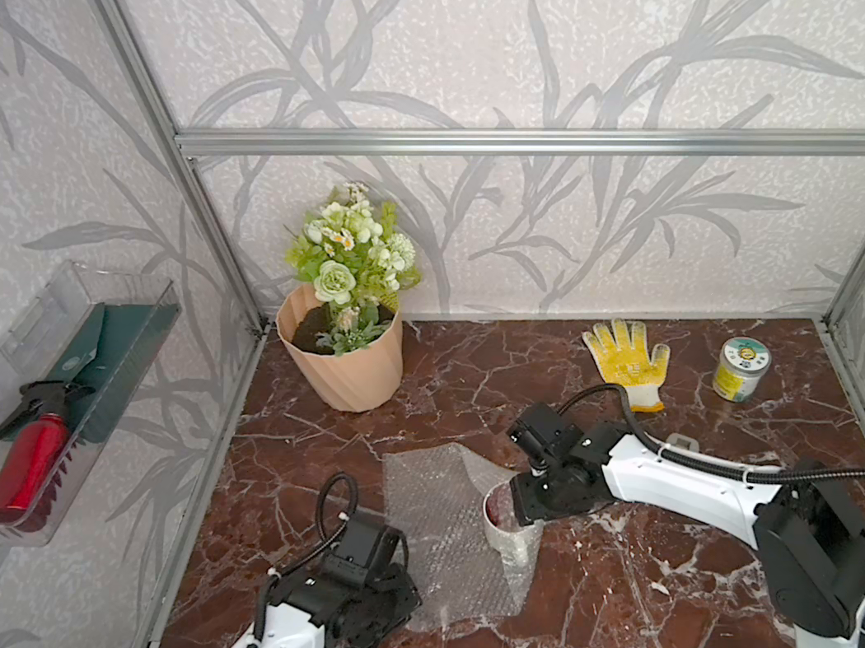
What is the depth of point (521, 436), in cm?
73.9
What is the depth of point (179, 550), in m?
0.972
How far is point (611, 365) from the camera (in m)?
1.154
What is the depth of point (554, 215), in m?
1.091
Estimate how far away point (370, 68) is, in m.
0.894
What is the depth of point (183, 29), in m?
0.847
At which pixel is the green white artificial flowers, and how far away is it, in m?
(350, 248), 0.917 m
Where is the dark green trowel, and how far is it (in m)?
(105, 355), 0.746 m
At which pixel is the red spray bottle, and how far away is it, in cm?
(19, 493), 57.3 cm
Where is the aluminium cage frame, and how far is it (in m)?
(194, 146), 0.949 m
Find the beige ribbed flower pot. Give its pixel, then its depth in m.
(363, 381), 0.983 m
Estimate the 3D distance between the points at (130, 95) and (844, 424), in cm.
125.3
